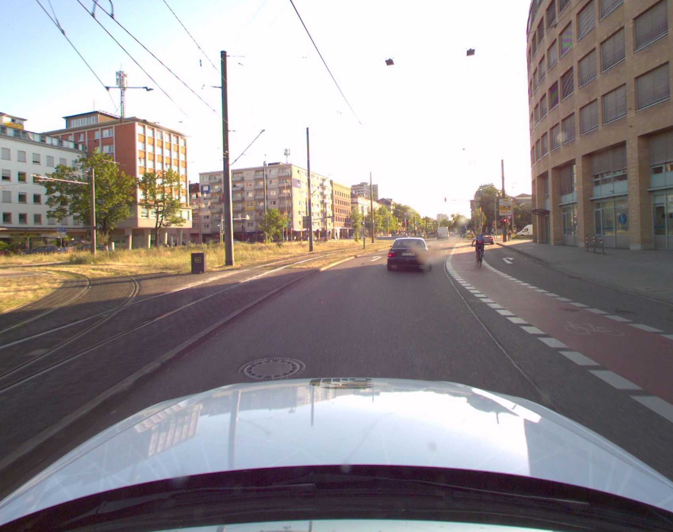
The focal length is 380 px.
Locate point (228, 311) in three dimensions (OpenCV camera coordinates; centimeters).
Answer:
(-211, 86, 753)

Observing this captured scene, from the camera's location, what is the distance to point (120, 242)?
69230 millimetres

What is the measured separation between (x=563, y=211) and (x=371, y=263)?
73.1 feet

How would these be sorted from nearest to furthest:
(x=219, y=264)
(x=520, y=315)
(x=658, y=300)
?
(x=520, y=315)
(x=658, y=300)
(x=219, y=264)

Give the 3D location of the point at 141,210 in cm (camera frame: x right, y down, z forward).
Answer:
(-3368, -954, 6500)

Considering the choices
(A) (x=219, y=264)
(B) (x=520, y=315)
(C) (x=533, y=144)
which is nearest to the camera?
(B) (x=520, y=315)

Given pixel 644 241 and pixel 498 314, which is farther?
pixel 644 241

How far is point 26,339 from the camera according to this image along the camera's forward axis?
624 cm

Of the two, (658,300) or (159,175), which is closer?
(658,300)

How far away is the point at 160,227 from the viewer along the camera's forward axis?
207 ft

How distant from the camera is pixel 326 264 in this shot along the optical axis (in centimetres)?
1858

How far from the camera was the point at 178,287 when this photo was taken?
12.1 meters

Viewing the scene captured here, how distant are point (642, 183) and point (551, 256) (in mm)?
7026

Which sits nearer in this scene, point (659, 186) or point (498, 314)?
point (498, 314)

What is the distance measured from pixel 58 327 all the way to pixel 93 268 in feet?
61.2

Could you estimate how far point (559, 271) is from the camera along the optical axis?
16.0 m

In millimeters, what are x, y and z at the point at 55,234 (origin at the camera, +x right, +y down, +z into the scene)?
(-43241, -4849, 58190)

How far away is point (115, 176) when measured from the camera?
180 feet

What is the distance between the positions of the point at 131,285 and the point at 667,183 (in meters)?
27.9

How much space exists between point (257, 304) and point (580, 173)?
1157 inches

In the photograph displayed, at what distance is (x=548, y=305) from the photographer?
8382 millimetres

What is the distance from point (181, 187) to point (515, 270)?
203 feet

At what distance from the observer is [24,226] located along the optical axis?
54279mm
